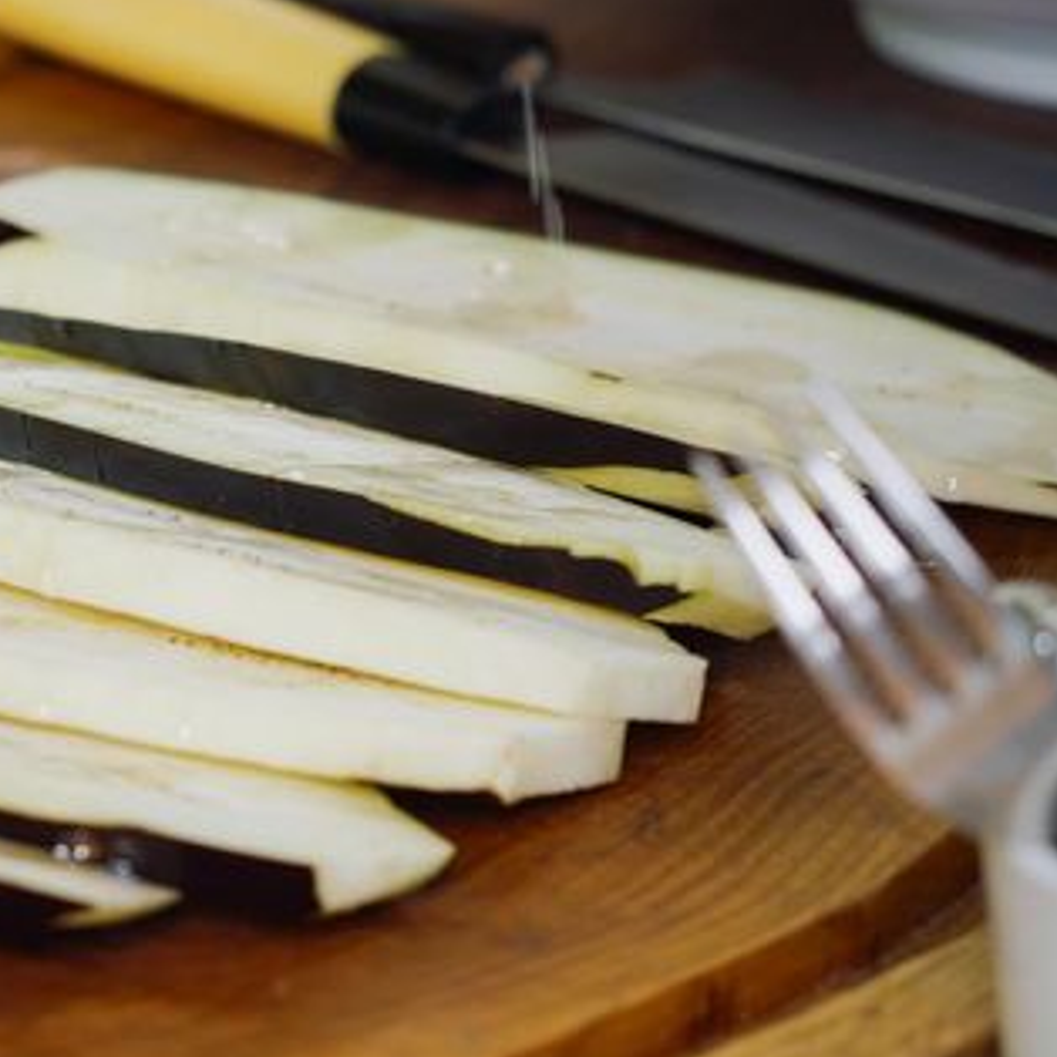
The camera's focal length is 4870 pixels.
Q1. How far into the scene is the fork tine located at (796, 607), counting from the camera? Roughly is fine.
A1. 23 inches.

